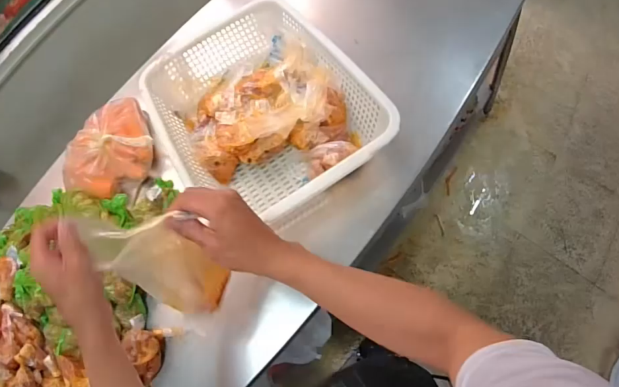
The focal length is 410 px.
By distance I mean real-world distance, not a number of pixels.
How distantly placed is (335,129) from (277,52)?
25.5 centimetres

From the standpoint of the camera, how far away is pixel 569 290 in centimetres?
133.9

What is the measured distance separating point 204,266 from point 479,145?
146.1 centimetres

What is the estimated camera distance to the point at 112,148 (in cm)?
74.9

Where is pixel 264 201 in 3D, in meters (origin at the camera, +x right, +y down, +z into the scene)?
(-0.079, 0.014, 0.718)

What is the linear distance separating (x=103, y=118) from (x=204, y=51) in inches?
10.49

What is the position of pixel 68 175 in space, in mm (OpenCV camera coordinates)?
(-499, -30, 739)

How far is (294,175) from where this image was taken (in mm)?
727

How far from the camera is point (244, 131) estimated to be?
696 mm

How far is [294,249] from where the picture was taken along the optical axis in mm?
414

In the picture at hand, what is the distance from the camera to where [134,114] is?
79.4 centimetres

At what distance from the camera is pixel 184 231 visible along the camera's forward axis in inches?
16.27

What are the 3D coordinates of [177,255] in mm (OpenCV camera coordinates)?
(-150, 72, 445)

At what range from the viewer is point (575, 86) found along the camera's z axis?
5.225 feet

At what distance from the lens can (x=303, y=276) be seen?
0.42 m
